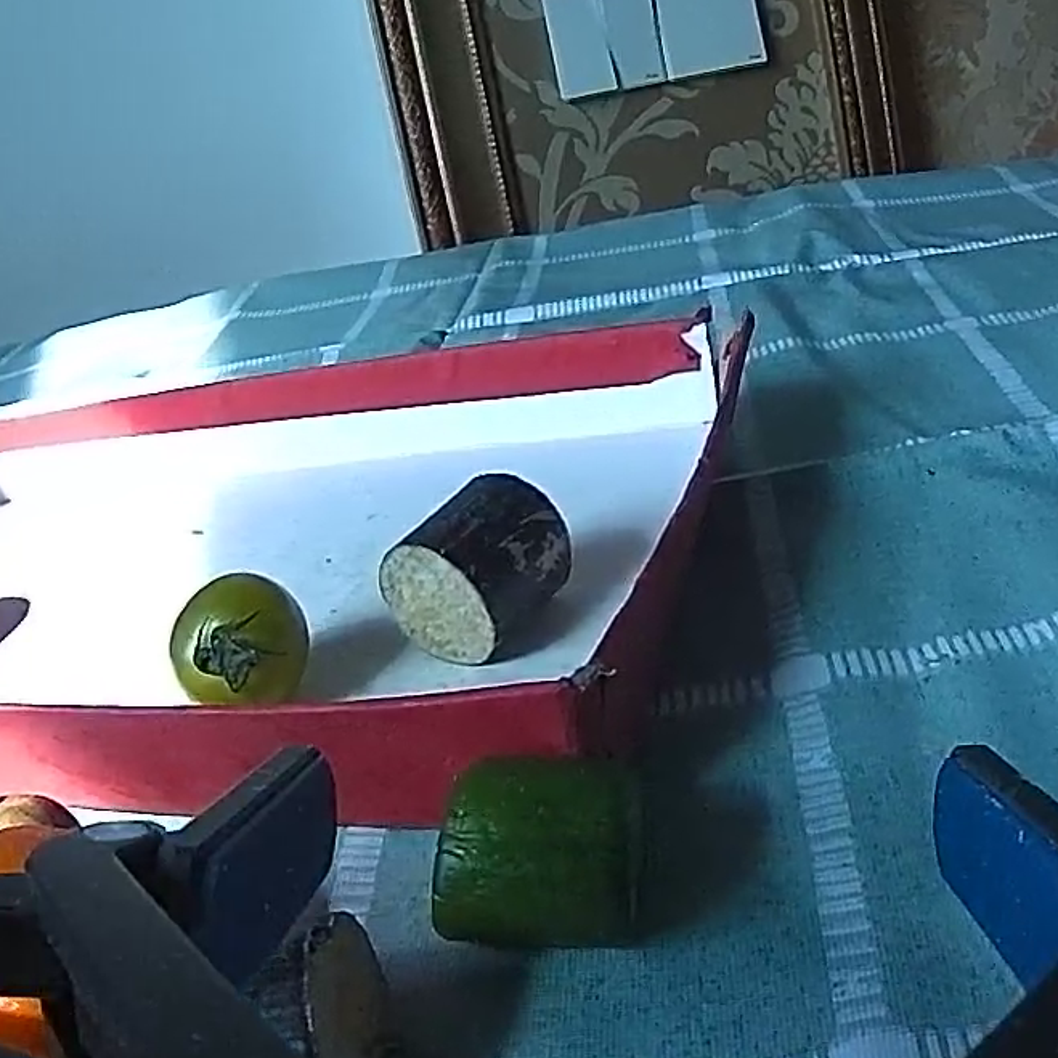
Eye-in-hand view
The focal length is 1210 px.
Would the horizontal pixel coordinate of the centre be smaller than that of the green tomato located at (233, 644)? no
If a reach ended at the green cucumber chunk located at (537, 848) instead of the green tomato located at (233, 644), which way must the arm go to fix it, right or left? left
